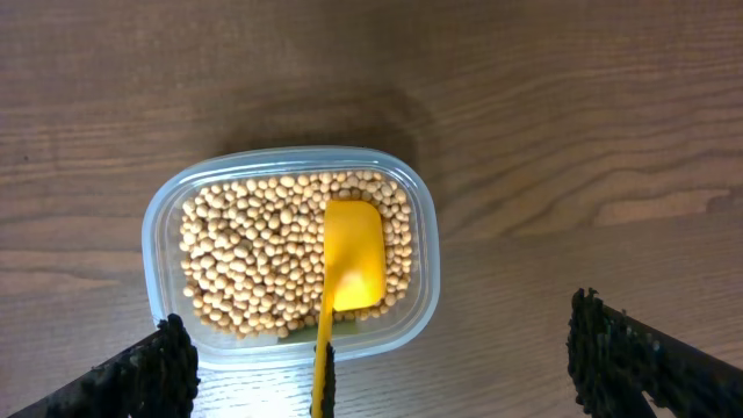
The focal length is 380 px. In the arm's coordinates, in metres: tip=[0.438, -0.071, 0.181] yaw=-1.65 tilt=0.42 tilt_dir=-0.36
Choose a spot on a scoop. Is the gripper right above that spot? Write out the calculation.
Scoop: at (354, 242)
Going straight down, the gripper lands at: (342, 266)
Gap right in the image ≈ 0.007 m
Gap up in the image ≈ 0.013 m
Image right, in the arm's axes = (cos(yaw), sin(yaw)) = (cos(-1.65), sin(-1.65)) = (-0.079, -0.997)
Image up, in the arm's axes = (-sin(yaw), cos(yaw)) = (0.997, -0.079)
Move = gap right * image right + gap up * image up = 0.007 * (-0.079, -0.997) + 0.013 * (0.997, -0.079) = (0.012, -0.008) m
Target = tip + move = (0.438, -0.071) + (0.012, -0.008) = (0.450, -0.079) m
Length of the move = sqrt(0.012^2 + (-0.008)^2) = 0.014 m
Lined up (within 0.02 m)? 0.014 < 0.02, so yes
